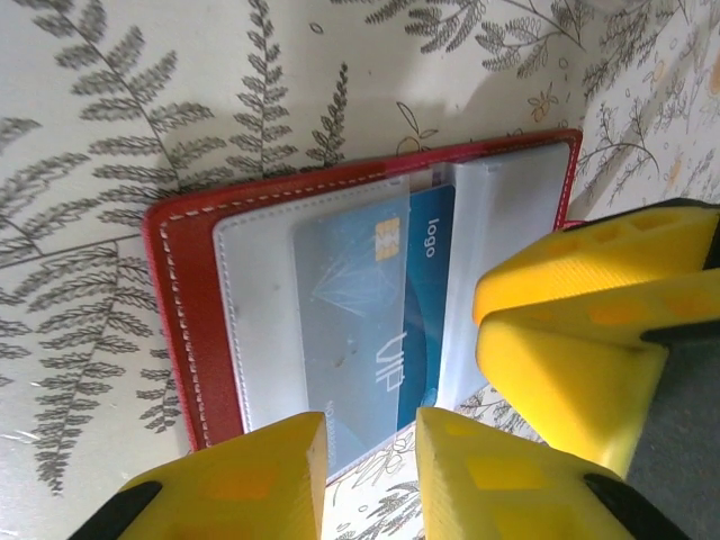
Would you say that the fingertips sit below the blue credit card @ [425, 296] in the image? yes
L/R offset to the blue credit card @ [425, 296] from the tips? right 1.7 centimetres
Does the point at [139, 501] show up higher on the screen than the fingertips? no
